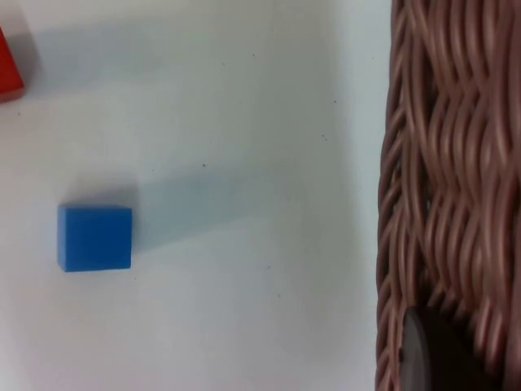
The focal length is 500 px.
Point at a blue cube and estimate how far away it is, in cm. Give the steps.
Location: (94, 238)
Opposite edges: (58, 238), (132, 238)
Apparent size = 132 − 58 = 74 px
Real size ≈ 3.3 cm
Depth = focal length × real size / apparent size = 500 × 3.3 / 74 = 22.3 cm
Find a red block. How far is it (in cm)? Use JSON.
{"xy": [9, 74], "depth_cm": 20.8}
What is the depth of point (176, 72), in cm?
27.0
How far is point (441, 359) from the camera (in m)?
0.115
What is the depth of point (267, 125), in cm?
29.7
